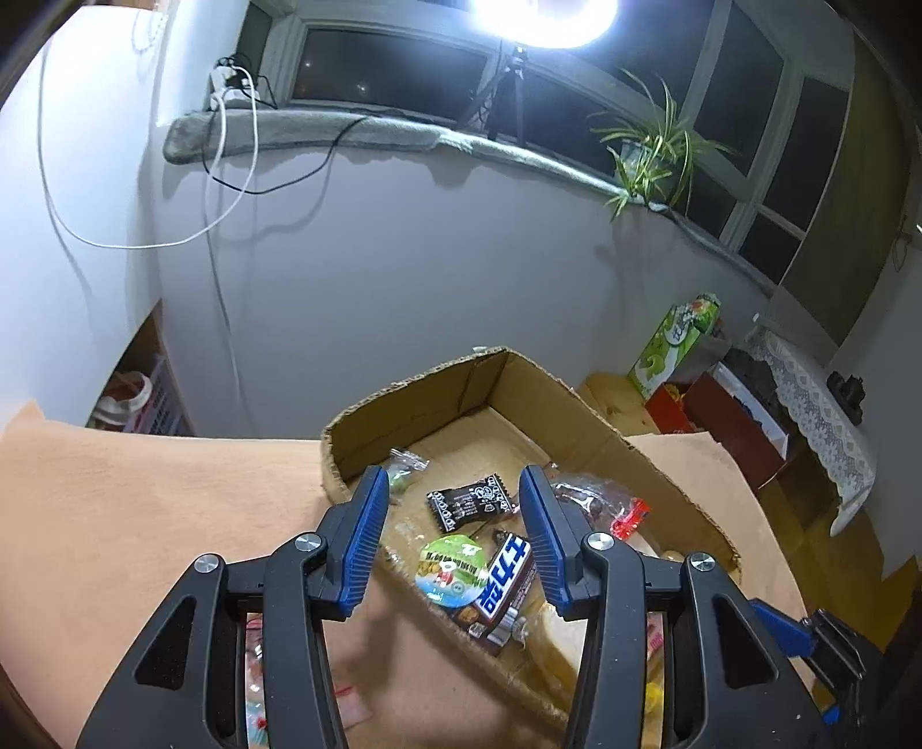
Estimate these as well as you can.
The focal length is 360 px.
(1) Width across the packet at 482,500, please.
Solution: 24 millimetres, roughly.
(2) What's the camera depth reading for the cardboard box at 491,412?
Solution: Roughly 298 millimetres from the viewpoint.
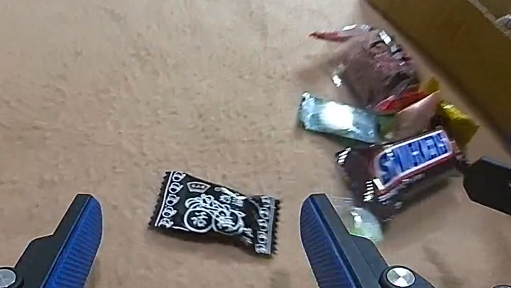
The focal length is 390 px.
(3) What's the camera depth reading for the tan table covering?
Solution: Roughly 188 millimetres from the viewpoint.
